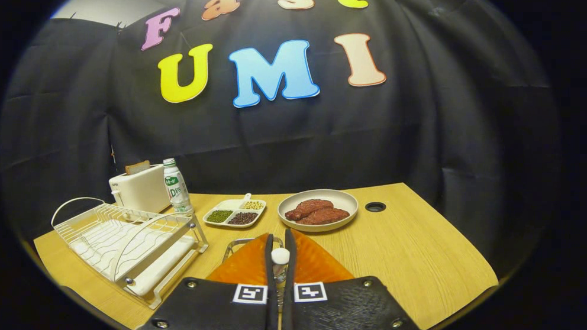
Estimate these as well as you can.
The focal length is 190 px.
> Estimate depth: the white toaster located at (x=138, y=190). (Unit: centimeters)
approx. 42.2 cm
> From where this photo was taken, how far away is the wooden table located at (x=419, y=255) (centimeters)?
approx. 25.3 cm
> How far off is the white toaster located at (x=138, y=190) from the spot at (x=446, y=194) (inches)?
approx. 43.7 in
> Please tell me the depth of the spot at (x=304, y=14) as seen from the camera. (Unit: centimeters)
approx. 61.8 cm
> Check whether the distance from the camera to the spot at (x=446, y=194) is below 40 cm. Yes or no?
no
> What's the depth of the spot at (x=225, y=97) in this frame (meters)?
approx. 0.719 m
